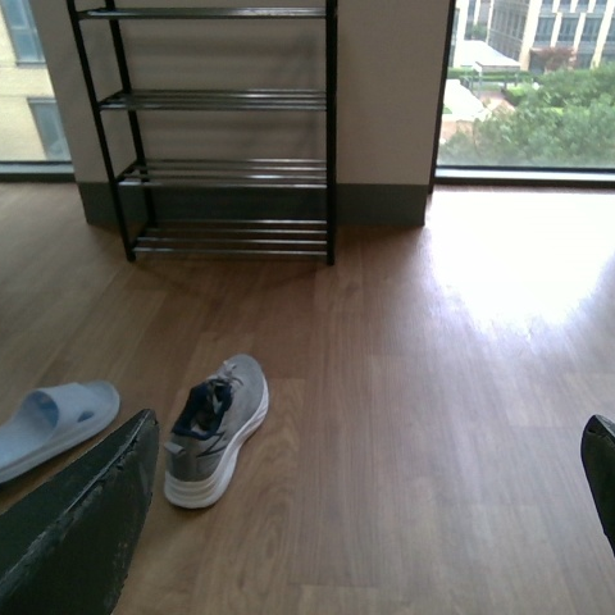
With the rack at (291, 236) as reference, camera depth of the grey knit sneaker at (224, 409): closer.
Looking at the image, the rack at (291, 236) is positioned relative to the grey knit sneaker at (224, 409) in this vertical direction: up.
